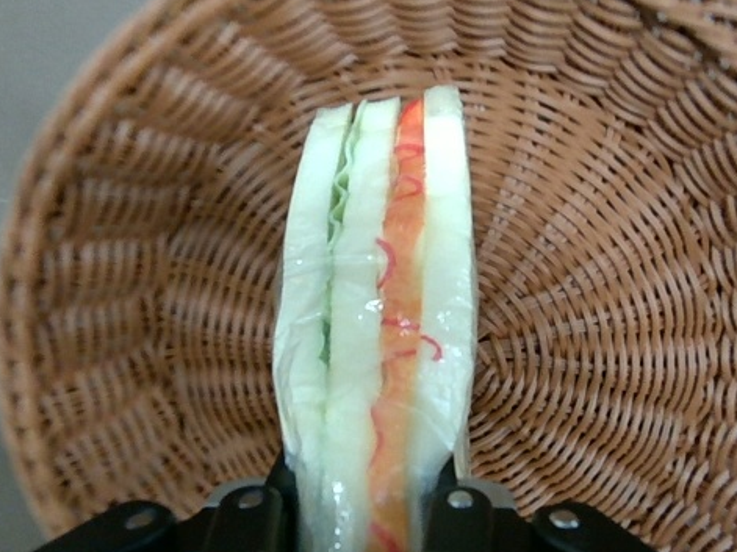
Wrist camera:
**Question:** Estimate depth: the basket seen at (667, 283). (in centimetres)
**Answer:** about 21.8 cm

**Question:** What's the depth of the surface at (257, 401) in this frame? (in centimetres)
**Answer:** about 24.9 cm

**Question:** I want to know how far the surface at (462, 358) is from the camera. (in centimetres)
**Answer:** about 14.4 cm

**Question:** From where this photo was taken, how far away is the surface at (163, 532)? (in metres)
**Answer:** about 0.115 m

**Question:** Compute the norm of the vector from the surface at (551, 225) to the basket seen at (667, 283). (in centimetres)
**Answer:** about 4.9 cm

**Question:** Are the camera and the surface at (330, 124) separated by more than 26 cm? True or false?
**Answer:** false

